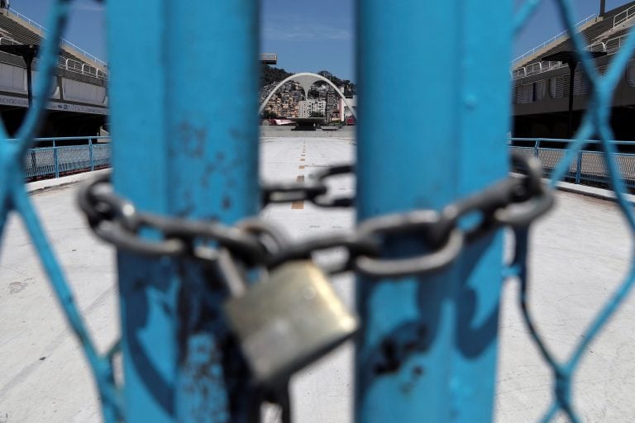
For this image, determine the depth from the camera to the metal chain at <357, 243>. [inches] ~13.0 in
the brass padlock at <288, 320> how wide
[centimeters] ~4.8 cm
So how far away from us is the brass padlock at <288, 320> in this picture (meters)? ~0.331 m
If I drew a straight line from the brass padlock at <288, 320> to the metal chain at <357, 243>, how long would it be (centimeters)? ~4.7 cm
